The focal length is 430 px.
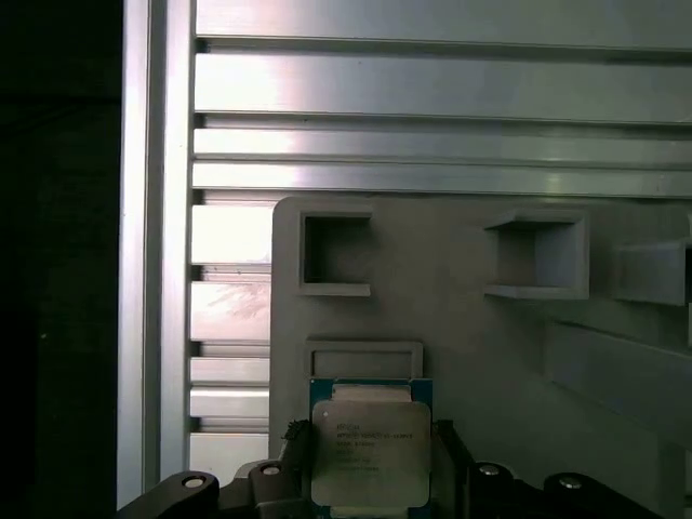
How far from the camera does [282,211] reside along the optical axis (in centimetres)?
21.6

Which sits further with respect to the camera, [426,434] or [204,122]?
[204,122]

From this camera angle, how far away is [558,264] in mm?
194

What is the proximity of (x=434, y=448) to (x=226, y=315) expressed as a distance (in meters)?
0.125

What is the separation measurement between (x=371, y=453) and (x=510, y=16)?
224 mm

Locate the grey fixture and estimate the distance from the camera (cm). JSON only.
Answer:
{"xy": [454, 335], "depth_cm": 21.7}

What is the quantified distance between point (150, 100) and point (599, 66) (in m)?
0.236

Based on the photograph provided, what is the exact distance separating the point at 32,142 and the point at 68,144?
3.42 inches

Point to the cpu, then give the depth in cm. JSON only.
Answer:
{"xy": [370, 449], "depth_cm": 15.3}

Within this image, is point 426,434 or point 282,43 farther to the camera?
point 282,43

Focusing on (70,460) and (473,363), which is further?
(70,460)

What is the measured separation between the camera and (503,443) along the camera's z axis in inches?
8.59

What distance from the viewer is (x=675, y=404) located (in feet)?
0.448

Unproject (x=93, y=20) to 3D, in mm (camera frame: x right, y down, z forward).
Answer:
(-601, -587, 1013)

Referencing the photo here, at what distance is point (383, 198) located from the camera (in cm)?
22.5

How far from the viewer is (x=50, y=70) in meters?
1.017

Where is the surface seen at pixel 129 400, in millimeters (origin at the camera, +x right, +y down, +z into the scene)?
(-111, 70, 220)

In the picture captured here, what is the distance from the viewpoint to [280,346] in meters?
0.215

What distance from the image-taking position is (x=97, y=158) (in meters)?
1.021
